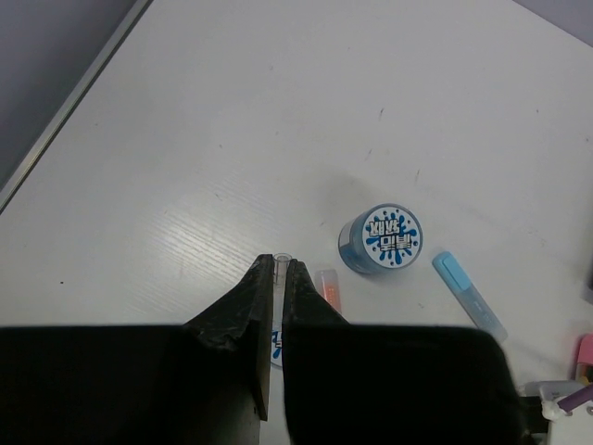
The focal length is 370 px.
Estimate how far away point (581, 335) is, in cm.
43.4
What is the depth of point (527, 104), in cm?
48.4
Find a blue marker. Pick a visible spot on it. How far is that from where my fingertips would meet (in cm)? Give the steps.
Where the fingertips would meet: at (281, 266), depth ≈ 14.9 cm
Blue marker: at (468, 295), depth ≈ 40.3 cm
Ahead = object depth - fingertip depth = 40.3 - 14.9 = 25.4 cm
Right of the fingertips ≈ 19.7 cm
Down from the fingertips ≈ 6.1 cm
Straight-line distance = sqrt(ahead^2 + right^2 + down^2) = sqrt(25.4^2 + 19.7^2 + 6.1^2) = 32.7 cm
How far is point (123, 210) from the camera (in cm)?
36.8
